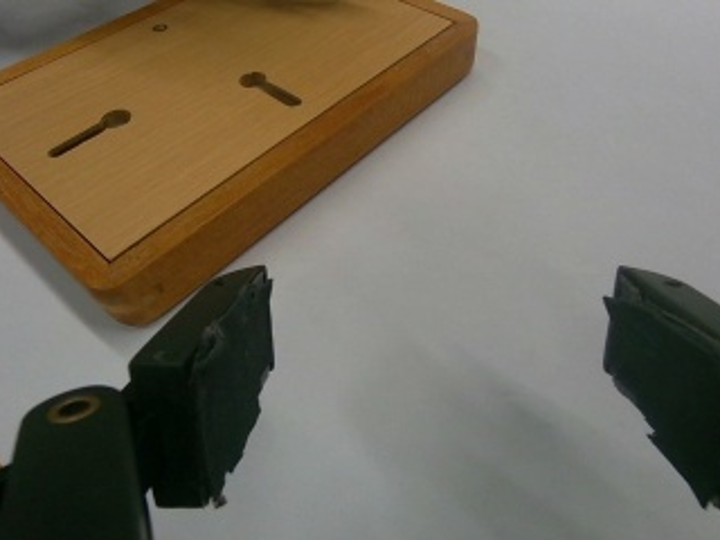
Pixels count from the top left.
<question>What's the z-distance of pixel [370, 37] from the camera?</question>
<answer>19.0 cm.</answer>
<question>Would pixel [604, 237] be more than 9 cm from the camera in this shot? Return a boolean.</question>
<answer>True</answer>
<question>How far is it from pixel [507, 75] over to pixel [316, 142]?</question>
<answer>10.1 cm.</answer>
